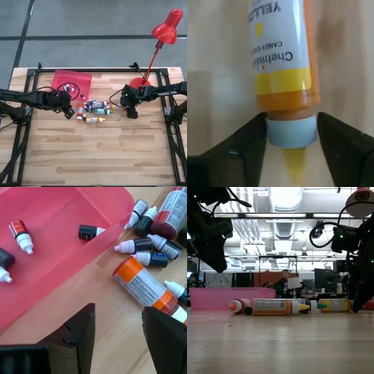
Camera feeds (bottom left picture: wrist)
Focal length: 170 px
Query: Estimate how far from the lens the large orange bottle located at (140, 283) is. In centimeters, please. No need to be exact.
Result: The large orange bottle located at (140, 283) has a depth from the camera of 18 cm.
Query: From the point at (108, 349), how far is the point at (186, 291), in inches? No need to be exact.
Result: In the real scene, the point at (108, 349) and the point at (186, 291) are separated by 5 in, point to point.
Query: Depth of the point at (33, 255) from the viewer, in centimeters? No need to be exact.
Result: The range from the camera to the point at (33, 255) is 23 cm.
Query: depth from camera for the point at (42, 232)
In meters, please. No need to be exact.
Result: From where the picture was taken, the point at (42, 232) is about 0.24 m away.
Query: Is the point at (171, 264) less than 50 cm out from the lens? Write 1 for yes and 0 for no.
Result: 1
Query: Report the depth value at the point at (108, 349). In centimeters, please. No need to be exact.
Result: The distance from the camera to the point at (108, 349) is 20 cm.
